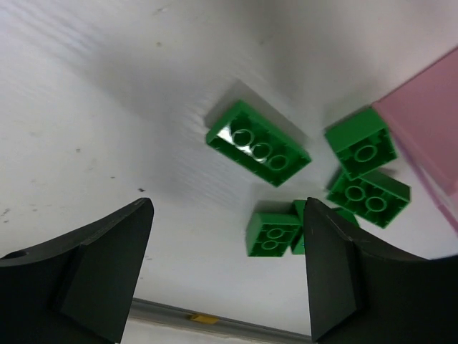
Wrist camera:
Looking down the gripper's axis, the fingertips are behind the green brick at (242, 135) by 0.04 m.
The image puts the green lego at (270, 232) at a depth of 0.22 m.
The left/right displacement of the green lego at (270, 232) relative to the tool tip is 0.04 m to the right.
For alignment with the green brick at (242, 135), the direction of travel is right.
